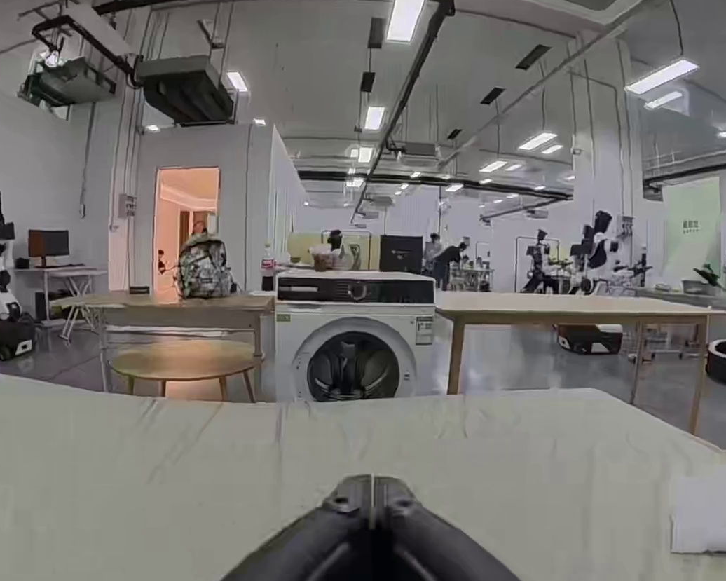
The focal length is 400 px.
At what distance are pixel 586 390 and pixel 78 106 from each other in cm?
738.8

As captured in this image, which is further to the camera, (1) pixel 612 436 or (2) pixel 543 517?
(1) pixel 612 436

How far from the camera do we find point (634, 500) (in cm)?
45.6

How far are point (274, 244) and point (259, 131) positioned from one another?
6.425 feet

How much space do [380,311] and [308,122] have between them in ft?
27.732

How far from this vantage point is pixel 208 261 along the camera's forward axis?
160.9 cm

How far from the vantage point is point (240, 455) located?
63.8 cm

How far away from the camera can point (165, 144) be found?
5966mm

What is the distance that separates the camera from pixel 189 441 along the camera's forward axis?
26.31 inches

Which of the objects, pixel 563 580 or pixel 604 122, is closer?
pixel 563 580

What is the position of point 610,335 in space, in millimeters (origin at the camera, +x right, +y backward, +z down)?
(2648, -3716, 462)

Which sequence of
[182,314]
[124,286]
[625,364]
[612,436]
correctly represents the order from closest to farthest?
1. [612,436]
2. [182,314]
3. [625,364]
4. [124,286]

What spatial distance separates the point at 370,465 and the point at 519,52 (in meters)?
8.547

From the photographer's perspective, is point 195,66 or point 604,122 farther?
point 604,122

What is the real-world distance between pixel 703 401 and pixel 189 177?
761.7cm

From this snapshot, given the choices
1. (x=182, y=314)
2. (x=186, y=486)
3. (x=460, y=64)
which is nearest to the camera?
(x=186, y=486)

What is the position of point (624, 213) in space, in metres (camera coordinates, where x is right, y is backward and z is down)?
(4.430, -5.757, -1.348)

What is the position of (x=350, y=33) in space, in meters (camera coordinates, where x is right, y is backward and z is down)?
(-0.250, -6.571, -4.875)

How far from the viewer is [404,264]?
8.050 metres

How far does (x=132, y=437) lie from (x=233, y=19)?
7524mm

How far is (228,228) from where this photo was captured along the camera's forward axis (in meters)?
6.167

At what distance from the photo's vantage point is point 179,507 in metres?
0.465

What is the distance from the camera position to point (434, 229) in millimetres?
8306
